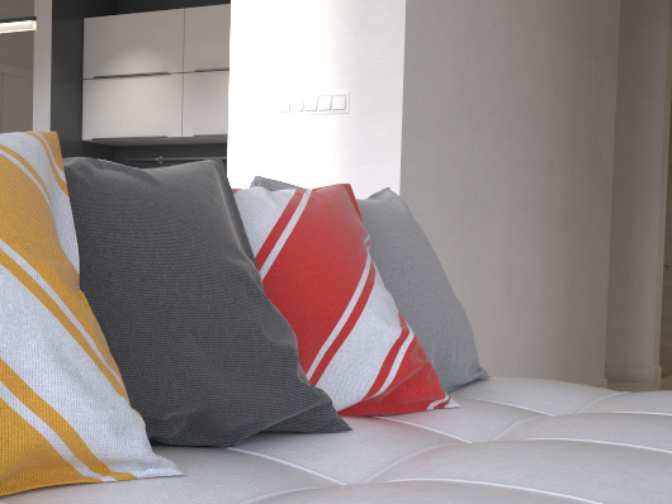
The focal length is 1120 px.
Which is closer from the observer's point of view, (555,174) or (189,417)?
(189,417)

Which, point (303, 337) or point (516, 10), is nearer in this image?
point (303, 337)

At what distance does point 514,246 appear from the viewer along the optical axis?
495 cm

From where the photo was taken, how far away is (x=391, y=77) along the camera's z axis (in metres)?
4.03

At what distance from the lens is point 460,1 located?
4405mm

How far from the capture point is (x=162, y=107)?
721 cm

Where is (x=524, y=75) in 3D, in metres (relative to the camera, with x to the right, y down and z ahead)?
(0.83, -0.78, 5.00)

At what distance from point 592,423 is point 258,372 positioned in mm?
600

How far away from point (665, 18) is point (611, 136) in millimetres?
1403

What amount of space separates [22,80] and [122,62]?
1.86 m

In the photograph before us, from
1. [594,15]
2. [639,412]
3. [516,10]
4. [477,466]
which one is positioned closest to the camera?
[477,466]

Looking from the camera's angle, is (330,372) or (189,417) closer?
(189,417)

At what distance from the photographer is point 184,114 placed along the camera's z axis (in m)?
7.12

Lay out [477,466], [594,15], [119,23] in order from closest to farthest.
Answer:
[477,466] < [594,15] < [119,23]

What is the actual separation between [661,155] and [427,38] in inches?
134

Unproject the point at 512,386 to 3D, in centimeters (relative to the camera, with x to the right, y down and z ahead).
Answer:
(36, 28, 229)

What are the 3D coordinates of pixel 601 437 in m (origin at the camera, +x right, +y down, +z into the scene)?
(0.40, 0.28, 1.68)

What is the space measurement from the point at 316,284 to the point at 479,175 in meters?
2.92

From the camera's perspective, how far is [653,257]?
280 inches

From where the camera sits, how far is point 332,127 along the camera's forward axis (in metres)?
4.14

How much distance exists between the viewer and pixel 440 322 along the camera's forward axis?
2.19 metres

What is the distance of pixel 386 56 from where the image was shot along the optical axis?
4039mm

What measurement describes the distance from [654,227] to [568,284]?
1.76 meters
